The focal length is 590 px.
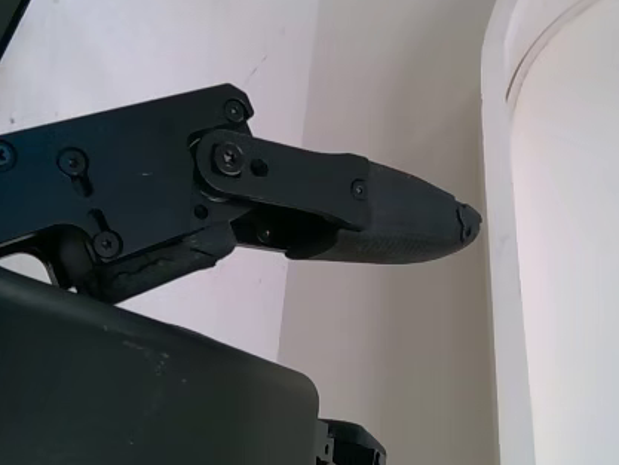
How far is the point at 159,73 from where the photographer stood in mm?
420

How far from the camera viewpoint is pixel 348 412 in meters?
0.555

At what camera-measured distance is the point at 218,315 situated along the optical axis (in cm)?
48.8

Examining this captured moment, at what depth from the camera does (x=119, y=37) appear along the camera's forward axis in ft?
1.235

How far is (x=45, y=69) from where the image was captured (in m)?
0.306

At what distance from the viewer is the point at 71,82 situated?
1.069ft

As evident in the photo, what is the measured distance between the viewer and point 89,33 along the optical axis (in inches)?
13.69

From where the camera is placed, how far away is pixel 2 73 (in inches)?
10.96

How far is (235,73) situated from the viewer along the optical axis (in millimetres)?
542
